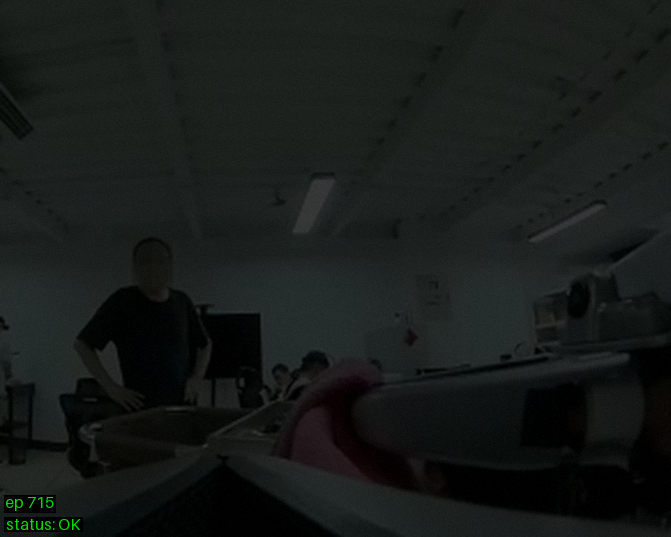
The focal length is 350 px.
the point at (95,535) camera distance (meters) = 0.049
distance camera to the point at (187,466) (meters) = 0.085
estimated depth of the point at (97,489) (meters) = 0.065
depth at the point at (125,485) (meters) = 0.070
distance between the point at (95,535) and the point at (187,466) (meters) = 0.036
